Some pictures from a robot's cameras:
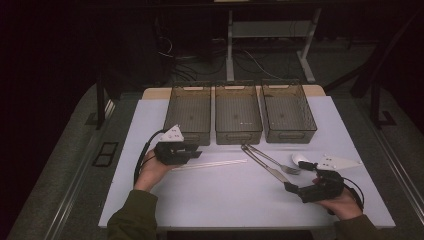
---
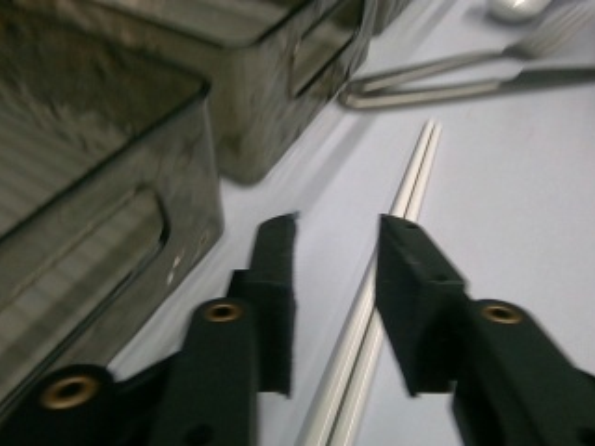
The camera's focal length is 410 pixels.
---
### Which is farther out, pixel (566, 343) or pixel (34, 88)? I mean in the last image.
pixel (34, 88)

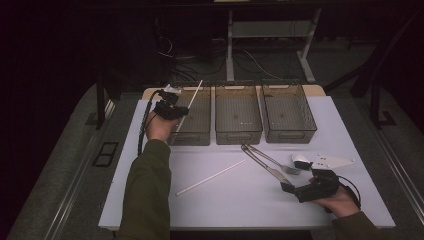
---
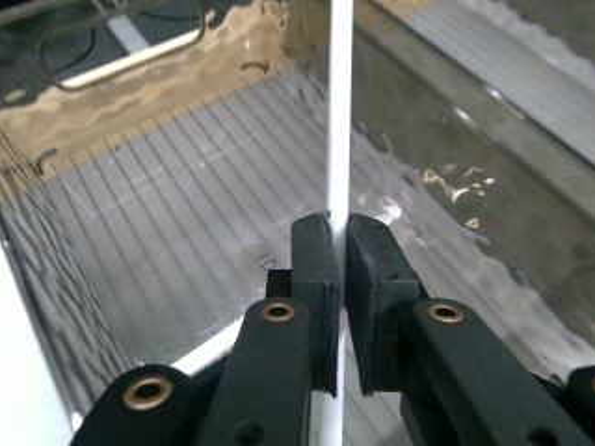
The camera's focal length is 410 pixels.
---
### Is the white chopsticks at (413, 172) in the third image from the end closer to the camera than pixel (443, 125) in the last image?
nope

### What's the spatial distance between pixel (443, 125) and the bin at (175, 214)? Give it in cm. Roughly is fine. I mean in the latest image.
14 centimeters

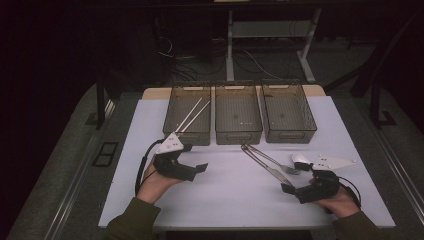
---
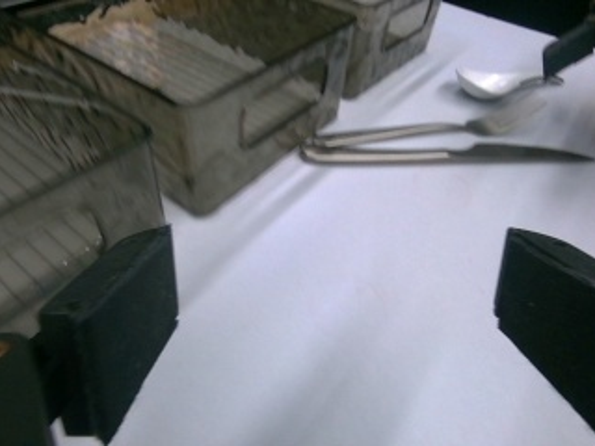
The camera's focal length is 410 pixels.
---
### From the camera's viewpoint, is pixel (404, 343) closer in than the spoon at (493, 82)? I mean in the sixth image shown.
yep

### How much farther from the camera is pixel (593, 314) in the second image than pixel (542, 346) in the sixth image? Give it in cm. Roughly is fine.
9 centimeters

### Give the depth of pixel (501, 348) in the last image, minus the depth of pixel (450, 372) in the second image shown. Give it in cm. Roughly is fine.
12 centimeters

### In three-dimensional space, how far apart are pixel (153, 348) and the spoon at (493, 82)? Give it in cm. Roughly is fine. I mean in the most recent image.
36 centimeters

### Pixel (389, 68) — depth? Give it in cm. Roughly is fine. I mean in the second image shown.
28 centimeters

